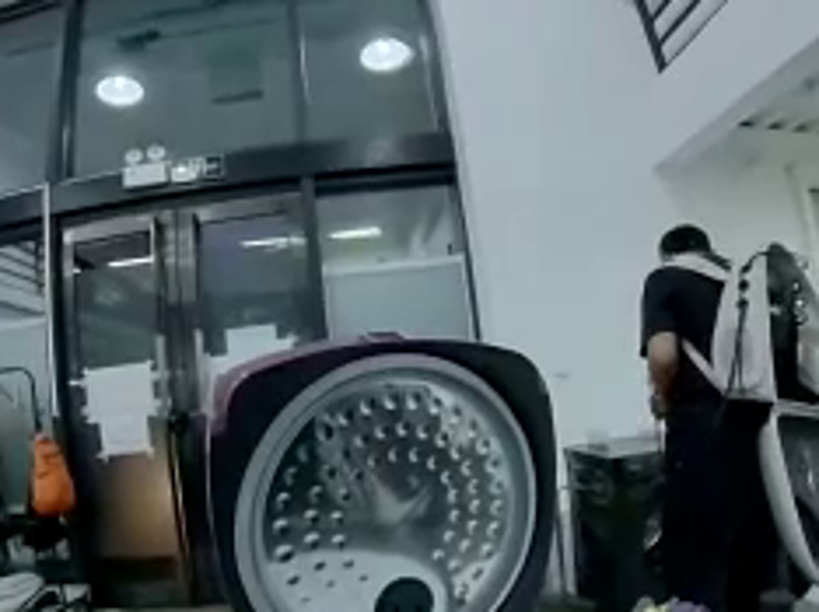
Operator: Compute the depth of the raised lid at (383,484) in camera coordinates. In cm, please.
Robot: 35.4cm
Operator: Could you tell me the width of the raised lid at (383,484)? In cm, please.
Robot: 17.2cm
